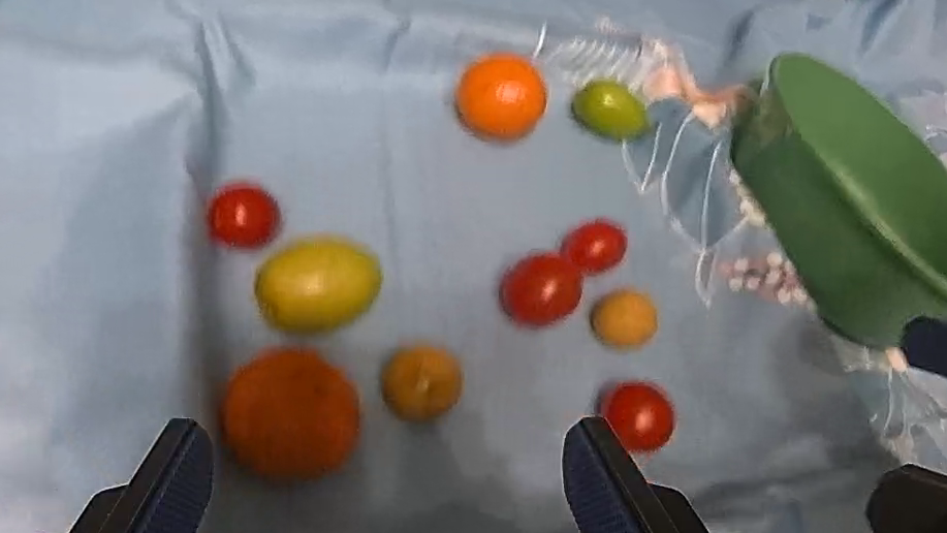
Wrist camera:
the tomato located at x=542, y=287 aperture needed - 3.4 centimetres.
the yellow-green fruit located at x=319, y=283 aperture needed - 4.5 centimetres.
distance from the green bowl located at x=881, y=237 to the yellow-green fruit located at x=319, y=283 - 26.1 centimetres.
